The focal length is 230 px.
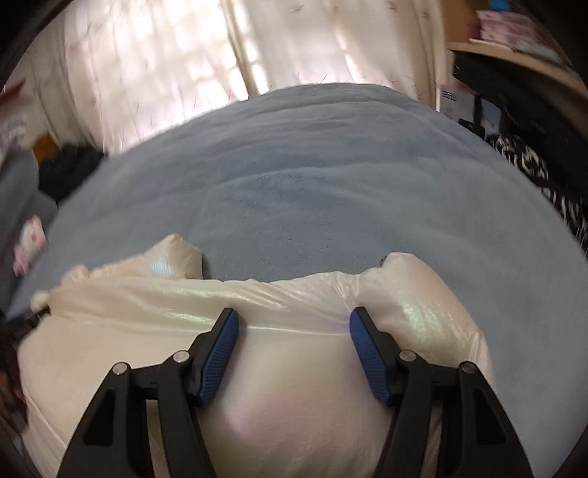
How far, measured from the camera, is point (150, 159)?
0.480 meters

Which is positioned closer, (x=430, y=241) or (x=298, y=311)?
(x=298, y=311)

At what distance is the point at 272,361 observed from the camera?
0.100m

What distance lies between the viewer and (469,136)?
0.292 m

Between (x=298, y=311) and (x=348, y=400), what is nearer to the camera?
(x=348, y=400)

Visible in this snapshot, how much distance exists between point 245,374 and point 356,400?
0.171 ft

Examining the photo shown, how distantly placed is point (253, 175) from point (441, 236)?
239mm

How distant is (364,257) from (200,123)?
75.2 cm

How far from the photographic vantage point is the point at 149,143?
26.75 inches

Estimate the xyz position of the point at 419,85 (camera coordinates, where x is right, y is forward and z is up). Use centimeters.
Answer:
(50.5, 61.8, 68.4)

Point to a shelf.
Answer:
(514,55)

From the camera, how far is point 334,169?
0.261 meters

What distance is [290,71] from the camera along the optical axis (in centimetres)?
74.7

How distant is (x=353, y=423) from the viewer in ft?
0.244

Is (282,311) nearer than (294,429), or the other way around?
(294,429)

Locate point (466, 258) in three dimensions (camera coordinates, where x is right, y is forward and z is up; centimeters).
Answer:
(14.1, 14.7, -0.4)

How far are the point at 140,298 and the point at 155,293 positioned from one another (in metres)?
0.019

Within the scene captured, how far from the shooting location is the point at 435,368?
66mm
